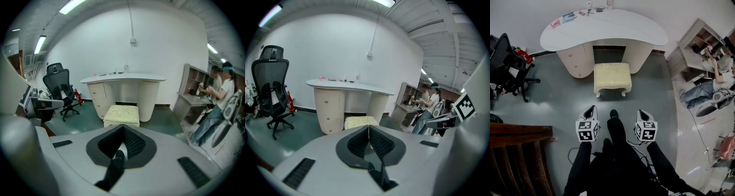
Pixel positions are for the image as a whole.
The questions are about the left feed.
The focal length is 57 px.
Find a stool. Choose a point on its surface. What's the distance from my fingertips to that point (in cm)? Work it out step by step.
Where the fingertips would meet: pixel (119, 123), depth ≈ 10.7 cm
Stool: pixel (122, 113), depth ≈ 57.1 cm
Forward = object depth - fingertip depth = 57.1 - 10.7 = 46.4 cm
Right of the fingertips ≈ 0.2 cm
Down from the fingertips ≈ 11.9 cm
Straight-line distance = √(forward² + right² + down²) = √(46.4² + 0.2² + 11.9²) = 47.9 cm
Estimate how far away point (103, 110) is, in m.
0.862
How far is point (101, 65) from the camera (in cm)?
100.0
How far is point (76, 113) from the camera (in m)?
1.154
